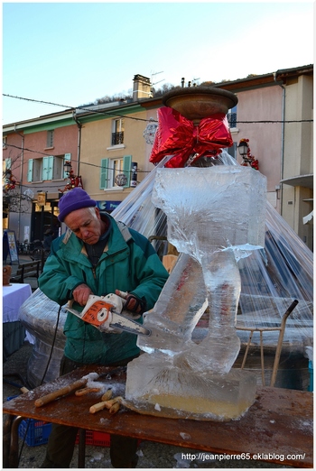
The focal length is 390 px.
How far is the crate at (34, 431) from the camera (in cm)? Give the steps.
Endpoints: (18, 432), (50, 432)
True size ≈ 23.3 cm
Size in pixels = 50 − 18 = 32 px
Distance from the camera = focal length × true size ÷ size in pixels = 390 × 23.3 ÷ 32 = 284.0 cm
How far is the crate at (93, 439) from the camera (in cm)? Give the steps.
Endpoints: (76, 436), (110, 440)
True size ≈ 23.9 cm
Size in pixels = √((110 − 76)² + (440 − 436)²) = 34 px
Distance from the camera = focal length × true size ÷ size in pixels = 390 × 23.9 ÷ 34 = 274.1 cm
